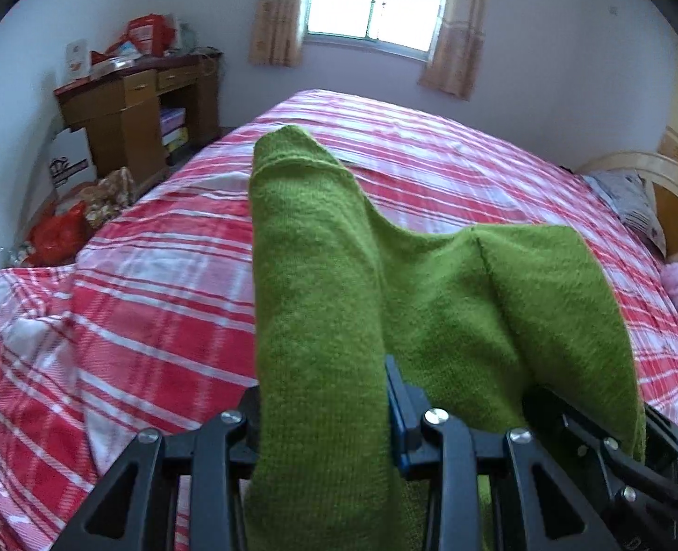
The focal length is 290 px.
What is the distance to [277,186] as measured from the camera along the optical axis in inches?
5.30

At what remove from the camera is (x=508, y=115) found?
1.720 m

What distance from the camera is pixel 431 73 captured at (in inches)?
63.84

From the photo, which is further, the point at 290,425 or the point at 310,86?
the point at 310,86

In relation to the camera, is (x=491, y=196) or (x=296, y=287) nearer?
(x=296, y=287)

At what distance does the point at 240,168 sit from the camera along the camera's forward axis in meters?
0.372

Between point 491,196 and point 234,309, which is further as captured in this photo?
point 491,196

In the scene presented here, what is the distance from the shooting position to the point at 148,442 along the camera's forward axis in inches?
2.13

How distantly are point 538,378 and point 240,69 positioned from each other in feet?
8.042

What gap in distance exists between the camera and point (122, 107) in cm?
91.7

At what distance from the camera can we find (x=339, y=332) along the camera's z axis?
85mm

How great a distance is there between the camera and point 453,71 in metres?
1.530

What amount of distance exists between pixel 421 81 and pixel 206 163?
6.477 ft

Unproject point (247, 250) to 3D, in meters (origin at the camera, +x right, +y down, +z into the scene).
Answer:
(-0.085, -0.024, 0.260)

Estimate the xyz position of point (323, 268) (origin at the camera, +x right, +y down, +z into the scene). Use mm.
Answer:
(-5, -3, 100)

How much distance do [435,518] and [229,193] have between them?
1.186 ft

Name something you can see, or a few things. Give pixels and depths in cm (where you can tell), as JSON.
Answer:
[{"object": "cluttered wooden desk", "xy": [136, 112], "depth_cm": 102.6}, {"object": "pillow", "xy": [631, 201]}, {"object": "small green knitted garment", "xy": [323, 275], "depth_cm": 9.8}]

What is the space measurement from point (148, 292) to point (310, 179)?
0.573ft
